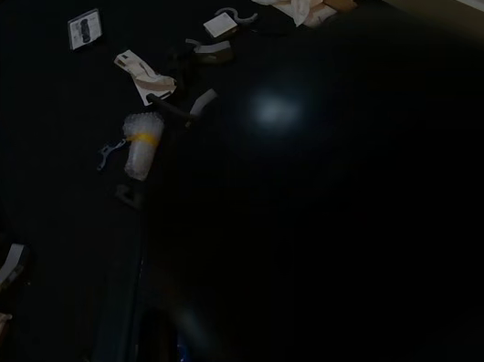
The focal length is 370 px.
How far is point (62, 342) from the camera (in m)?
0.718
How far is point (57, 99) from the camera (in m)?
1.002
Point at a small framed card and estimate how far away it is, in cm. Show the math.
Position in the image: (85, 28)
Edges: (68, 37), (101, 22)
Size in the image = sqrt((101 - 68)**2 + (37 - 22)**2) = 36 px
Actual size ~ 10.6 cm
Distance = focal length * actual size / size in the image = 370 * 10.6 / 36 = 108.9 cm
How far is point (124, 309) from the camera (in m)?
0.075
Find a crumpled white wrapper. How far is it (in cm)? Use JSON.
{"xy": [144, 74], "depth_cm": 92.7}
